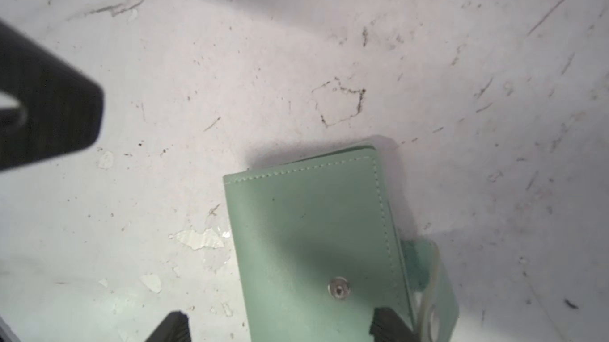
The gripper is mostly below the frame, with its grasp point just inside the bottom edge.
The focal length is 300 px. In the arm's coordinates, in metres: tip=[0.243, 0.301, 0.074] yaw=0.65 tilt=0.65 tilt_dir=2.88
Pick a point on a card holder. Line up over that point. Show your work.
Card holder: pixel (308, 247)
Where the gripper would land: (311, 290)
Gap right in the image ≈ -0.001 m
Gap up in the image ≈ 0.016 m
Image right, in the arm's axes = (cos(yaw), sin(yaw)) = (cos(0.65), sin(0.65)) = (0.796, 0.605)
Image up, in the arm's axes = (-sin(yaw), cos(yaw)) = (-0.605, 0.796)
Move = gap right * image right + gap up * image up = -0.001 * (0.796, 0.605) + 0.016 * (-0.605, 0.796) = (-0.010, 0.012) m
Goal = tip + move = (0.243, 0.301) + (-0.010, 0.012) = (0.233, 0.313) m
Distance to move = sqrt((-0.010)^2 + 0.012^2) = 0.016 m
Lined up already (within 0.02 m)? 0.016 < 0.02, so yes
